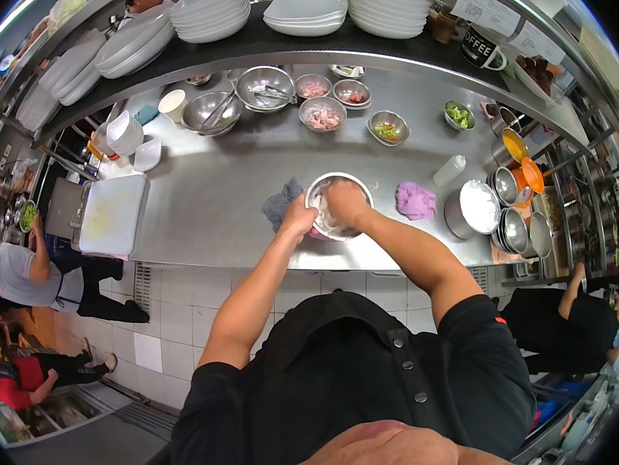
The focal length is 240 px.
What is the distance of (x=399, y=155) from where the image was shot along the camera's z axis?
2.844 feet

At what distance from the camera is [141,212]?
2.650 feet

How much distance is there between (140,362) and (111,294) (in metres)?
0.715

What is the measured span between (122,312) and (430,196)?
2.451 metres

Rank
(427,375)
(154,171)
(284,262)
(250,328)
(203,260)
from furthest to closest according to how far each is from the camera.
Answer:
1. (154,171)
2. (203,260)
3. (284,262)
4. (250,328)
5. (427,375)

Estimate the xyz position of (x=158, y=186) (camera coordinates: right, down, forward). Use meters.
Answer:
(-0.624, -0.193, 0.833)

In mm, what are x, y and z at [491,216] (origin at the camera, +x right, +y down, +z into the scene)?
(697, -64, 708)

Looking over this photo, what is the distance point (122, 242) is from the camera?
765mm

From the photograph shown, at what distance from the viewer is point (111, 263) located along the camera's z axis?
161.4 cm

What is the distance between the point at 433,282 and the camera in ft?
1.213

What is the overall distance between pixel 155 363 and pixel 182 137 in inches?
69.91

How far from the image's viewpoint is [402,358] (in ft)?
0.819

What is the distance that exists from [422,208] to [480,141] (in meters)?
0.665

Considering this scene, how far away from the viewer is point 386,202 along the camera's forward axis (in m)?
0.797

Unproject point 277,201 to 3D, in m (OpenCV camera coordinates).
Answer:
(-0.103, -0.099, 0.758)

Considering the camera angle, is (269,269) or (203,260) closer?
(269,269)

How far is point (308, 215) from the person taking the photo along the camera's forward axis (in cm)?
51.1

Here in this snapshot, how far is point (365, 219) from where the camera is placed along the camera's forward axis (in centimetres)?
49.3

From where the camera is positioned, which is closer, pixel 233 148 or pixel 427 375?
pixel 427 375

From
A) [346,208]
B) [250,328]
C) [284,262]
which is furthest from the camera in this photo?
[346,208]

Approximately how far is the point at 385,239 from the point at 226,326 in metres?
0.348

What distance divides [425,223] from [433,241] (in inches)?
17.30
